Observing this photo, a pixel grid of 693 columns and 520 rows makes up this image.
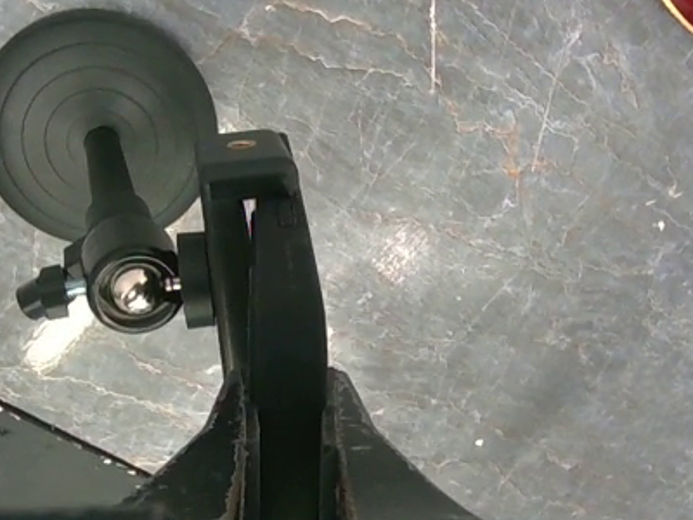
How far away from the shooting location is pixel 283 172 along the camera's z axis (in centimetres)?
15.3

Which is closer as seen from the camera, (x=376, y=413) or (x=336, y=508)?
(x=336, y=508)

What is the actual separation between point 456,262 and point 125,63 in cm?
23.2

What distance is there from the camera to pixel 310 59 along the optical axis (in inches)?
13.82

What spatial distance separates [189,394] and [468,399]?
205mm

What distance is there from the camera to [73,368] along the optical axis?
14.85 inches

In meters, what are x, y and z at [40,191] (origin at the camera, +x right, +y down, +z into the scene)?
(-0.147, -0.033, 0.320)

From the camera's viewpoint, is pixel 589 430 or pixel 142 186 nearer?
pixel 142 186

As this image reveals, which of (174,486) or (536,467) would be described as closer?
(174,486)

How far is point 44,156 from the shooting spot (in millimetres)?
315

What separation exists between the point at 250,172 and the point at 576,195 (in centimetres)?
33.9

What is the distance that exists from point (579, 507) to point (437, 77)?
420 millimetres

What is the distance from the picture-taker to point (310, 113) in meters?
0.363

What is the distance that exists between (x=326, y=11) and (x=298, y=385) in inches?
10.67

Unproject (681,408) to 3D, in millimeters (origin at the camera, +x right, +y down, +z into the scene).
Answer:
(285, 127, 588)

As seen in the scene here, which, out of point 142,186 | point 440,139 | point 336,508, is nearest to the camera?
point 336,508

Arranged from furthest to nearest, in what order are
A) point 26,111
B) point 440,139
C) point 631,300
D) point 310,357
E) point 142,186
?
1. point 631,300
2. point 440,139
3. point 142,186
4. point 26,111
5. point 310,357

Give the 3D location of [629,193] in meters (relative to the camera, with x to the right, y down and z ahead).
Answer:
(0.186, -0.044, 0.463)

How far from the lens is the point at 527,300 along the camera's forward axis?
1.553 ft

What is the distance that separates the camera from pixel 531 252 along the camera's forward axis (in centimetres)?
45.6

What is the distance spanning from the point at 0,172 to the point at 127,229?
13.9 cm

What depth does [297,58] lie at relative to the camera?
1.142 ft

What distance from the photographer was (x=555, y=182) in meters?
0.438
